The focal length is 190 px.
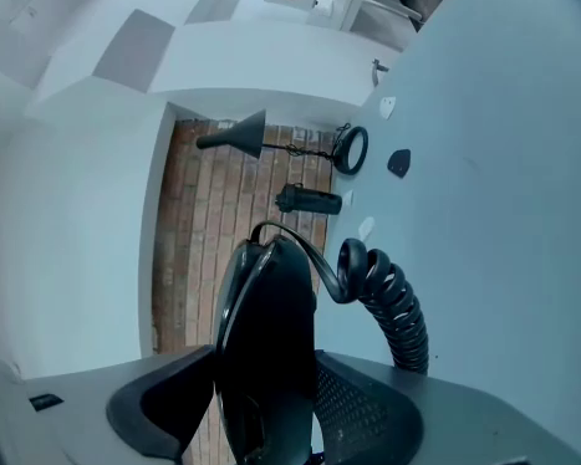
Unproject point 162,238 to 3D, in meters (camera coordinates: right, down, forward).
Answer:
(-0.496, 0.012, 0.636)

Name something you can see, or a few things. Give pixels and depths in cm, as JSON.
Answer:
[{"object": "handset", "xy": [268, 348], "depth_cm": 6.9}]

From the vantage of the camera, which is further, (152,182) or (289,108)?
(289,108)

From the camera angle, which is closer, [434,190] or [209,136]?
[434,190]

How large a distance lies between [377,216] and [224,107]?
2.100 ft

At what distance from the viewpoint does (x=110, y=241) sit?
1.590 feet

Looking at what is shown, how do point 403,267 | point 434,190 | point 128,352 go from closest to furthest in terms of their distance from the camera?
1. point 434,190
2. point 403,267
3. point 128,352

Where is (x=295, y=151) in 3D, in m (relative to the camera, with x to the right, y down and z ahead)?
(0.020, -0.272, 0.618)

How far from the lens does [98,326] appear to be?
0.450m

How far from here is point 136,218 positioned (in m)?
0.508

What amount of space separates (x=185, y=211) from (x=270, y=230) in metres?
0.334

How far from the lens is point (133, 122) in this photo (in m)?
0.519

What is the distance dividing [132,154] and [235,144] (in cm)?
39.0

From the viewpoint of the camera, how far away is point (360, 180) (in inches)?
19.67

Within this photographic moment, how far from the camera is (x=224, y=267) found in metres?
0.665

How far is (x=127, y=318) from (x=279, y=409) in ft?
2.395

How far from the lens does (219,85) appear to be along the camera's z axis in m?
0.514

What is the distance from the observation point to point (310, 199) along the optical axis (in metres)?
0.588
